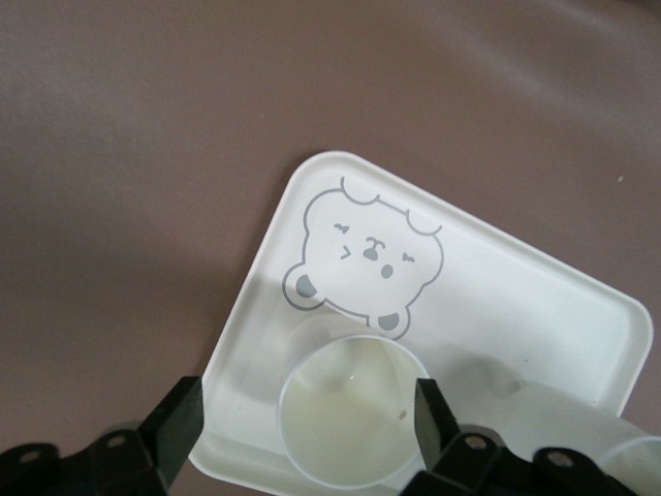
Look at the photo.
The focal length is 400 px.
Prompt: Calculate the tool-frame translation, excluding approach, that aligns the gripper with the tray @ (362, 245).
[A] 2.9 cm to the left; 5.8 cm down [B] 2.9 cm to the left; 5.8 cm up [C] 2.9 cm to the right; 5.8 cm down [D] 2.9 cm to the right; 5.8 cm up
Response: D

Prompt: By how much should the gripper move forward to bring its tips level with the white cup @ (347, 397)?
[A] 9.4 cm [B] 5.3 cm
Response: A

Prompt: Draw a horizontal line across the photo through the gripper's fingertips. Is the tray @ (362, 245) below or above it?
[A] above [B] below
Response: A

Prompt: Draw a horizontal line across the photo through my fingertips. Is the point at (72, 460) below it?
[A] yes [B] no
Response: A

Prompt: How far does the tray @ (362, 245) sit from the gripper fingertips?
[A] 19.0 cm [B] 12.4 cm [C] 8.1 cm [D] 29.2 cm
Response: B

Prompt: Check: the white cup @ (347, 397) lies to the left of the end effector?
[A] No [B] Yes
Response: A

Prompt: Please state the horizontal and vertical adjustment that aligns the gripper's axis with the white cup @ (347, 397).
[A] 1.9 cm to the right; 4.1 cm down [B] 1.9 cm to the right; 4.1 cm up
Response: A

